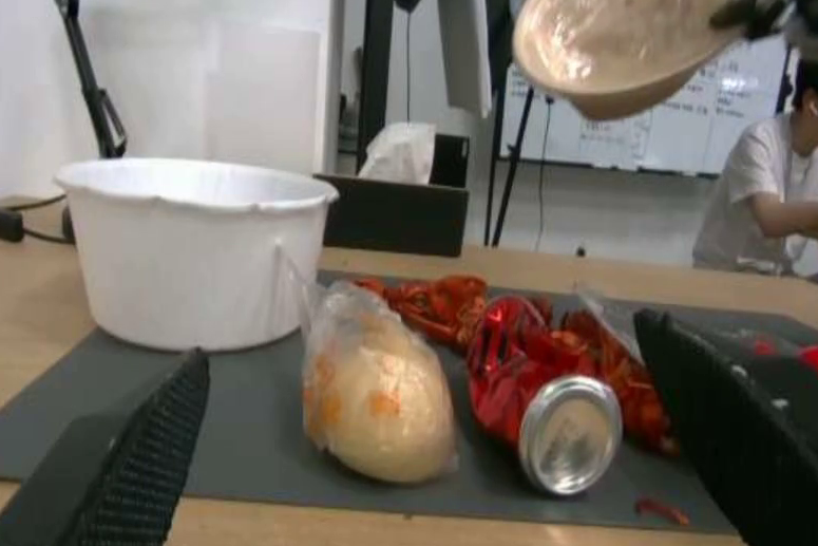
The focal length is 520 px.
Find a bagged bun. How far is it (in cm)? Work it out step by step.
Location: (374, 381)
Endpoints: (304, 383), (445, 383)
Size in the image = 445 - 304 = 141 px
True size ~ 7.4 cm
Distance = focal length * true size / size in the image = 520 * 7.4 / 141 = 27.3 cm
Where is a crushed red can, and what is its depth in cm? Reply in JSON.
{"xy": [539, 397], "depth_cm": 25.4}
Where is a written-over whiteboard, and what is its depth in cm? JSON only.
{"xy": [687, 135], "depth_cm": 257.3}
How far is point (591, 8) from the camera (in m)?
0.477
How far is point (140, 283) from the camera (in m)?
0.356
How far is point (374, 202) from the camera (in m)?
0.725
